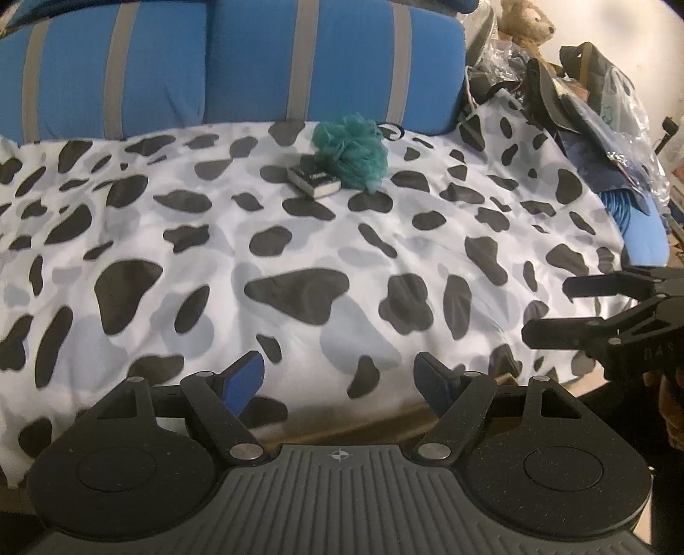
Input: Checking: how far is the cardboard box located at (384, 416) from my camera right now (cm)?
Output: 29.3 cm.
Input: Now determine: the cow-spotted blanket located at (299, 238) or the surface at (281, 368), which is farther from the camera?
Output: The cow-spotted blanket located at (299, 238).
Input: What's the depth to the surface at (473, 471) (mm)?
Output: 53 mm.
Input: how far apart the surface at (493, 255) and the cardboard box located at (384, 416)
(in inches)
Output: 11.0 in.
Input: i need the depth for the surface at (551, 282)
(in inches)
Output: 16.7 in.
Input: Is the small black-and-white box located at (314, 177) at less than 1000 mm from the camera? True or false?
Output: True.
